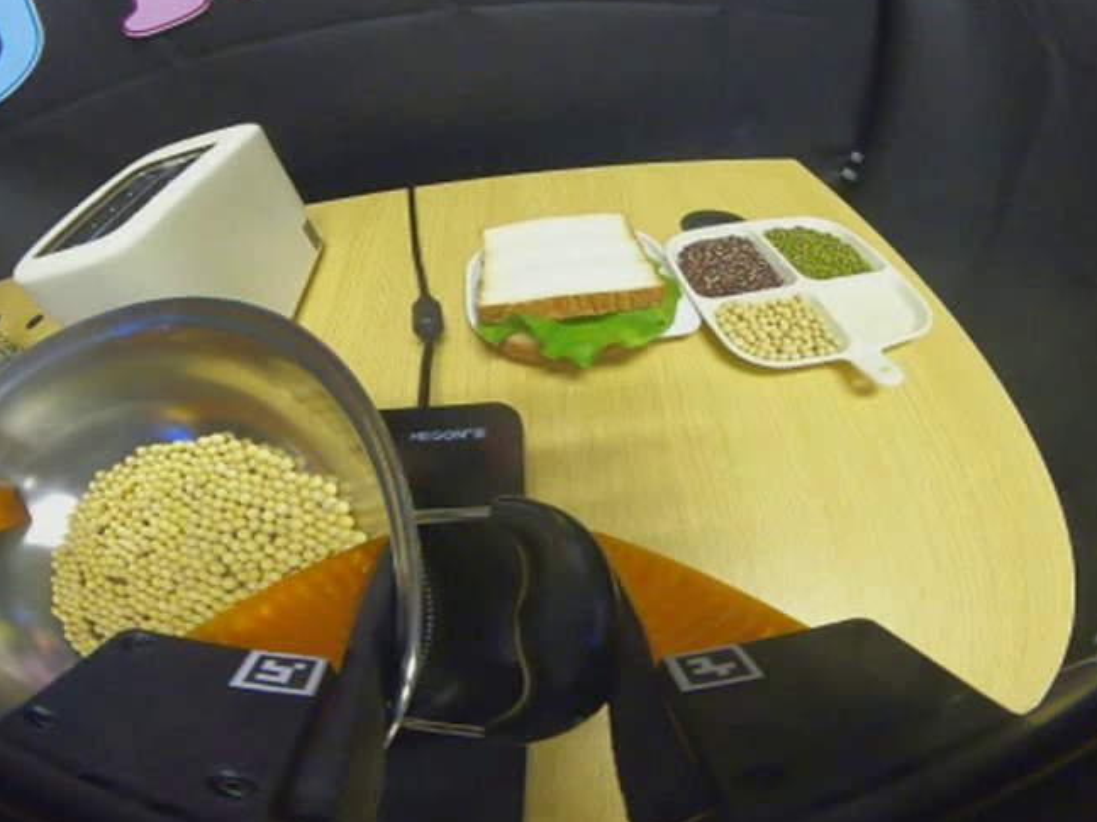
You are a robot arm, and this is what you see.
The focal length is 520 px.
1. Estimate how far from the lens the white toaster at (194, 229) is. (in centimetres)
22.8 centimetres
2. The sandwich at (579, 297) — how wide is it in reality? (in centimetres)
10.6 centimetres
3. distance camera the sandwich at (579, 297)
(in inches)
9.9 inches
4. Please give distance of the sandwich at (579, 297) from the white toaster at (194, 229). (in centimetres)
20.7 centimetres
